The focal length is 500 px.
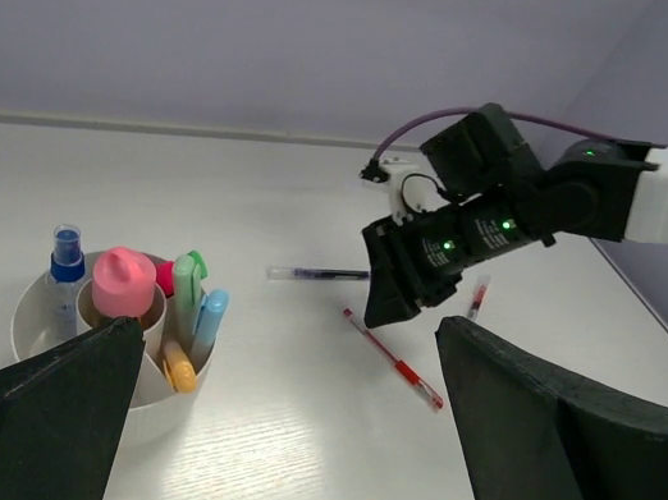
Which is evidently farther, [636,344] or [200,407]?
[636,344]

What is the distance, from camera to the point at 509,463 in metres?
0.100

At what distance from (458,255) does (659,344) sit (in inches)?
19.22

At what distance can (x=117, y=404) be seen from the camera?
0.421 ft

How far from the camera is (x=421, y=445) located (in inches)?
19.32

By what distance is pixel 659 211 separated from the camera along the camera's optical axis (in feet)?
1.164

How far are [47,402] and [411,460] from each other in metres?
0.437

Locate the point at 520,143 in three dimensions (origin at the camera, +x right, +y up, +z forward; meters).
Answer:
(0.151, 0.086, 0.417)

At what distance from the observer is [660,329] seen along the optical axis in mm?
778

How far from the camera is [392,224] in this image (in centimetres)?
48.1

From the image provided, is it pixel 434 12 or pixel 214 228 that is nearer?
pixel 214 228

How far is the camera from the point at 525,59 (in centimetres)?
88.1

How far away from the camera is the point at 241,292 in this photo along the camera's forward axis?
1.775ft

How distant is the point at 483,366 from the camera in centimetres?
11.5

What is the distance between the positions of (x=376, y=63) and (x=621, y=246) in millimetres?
544

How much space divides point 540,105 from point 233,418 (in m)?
0.842

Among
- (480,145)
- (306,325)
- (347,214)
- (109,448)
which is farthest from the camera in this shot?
(347,214)

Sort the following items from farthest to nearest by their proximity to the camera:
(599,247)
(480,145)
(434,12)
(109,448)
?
(599,247), (434,12), (480,145), (109,448)

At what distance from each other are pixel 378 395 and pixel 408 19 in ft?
1.785

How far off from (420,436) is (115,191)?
0.435 m

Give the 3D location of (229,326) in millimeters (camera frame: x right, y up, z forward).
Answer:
(-107, -79, 506)

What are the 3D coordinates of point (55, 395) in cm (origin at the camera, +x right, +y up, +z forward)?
(-5.7, -3.0, 9.8)

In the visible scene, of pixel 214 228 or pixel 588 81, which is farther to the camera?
pixel 588 81
